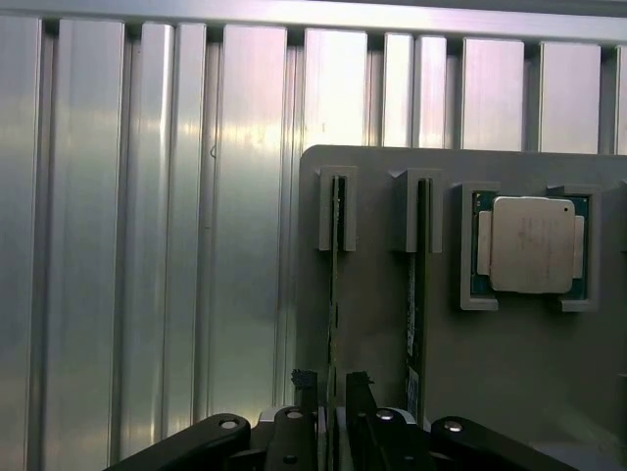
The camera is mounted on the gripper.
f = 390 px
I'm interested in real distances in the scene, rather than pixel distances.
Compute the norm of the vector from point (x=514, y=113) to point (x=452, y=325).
11.0 centimetres

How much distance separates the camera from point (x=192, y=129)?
18.9 centimetres

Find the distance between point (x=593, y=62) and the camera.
19.5 centimetres

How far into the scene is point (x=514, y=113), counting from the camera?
19.2 centimetres

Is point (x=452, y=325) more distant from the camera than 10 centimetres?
yes

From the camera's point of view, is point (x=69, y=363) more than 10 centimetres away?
yes

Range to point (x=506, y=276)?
17.1 centimetres

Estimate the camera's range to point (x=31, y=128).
18.5 centimetres

